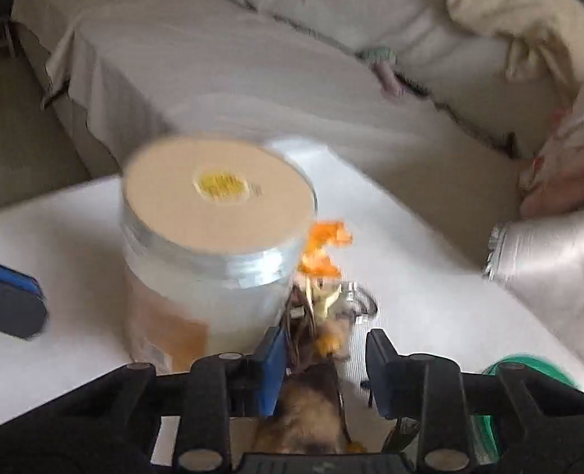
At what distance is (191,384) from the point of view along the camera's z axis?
0.272ft

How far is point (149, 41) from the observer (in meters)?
0.754

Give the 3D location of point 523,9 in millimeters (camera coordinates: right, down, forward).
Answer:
(446, -454, 639)

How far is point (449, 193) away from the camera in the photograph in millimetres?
548

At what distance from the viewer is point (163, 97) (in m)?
0.606

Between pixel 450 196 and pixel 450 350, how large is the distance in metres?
0.339

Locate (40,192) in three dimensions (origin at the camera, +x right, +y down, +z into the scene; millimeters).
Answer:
(-680, -119, 976)

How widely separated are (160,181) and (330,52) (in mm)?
905

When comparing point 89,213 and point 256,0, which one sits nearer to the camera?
point 89,213

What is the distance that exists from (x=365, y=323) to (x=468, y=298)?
0.094 metres

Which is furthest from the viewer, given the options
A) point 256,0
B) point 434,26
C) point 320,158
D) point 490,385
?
point 256,0

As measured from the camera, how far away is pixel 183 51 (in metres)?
0.734

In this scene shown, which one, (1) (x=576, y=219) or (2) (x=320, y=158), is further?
(2) (x=320, y=158)

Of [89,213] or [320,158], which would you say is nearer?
[89,213]

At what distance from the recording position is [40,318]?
13.5cm

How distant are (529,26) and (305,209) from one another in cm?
78.6

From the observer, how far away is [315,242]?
0.759 feet

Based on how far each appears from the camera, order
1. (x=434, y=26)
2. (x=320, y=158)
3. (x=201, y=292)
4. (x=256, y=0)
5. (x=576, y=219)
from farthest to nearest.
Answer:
1. (x=256, y=0)
2. (x=434, y=26)
3. (x=320, y=158)
4. (x=576, y=219)
5. (x=201, y=292)

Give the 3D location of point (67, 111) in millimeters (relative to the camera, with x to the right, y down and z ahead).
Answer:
(-602, -331, 961)

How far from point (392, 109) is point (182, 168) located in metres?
0.650

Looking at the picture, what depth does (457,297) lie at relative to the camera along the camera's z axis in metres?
0.289

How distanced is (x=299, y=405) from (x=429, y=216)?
14.94 inches

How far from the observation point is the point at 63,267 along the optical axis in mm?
223
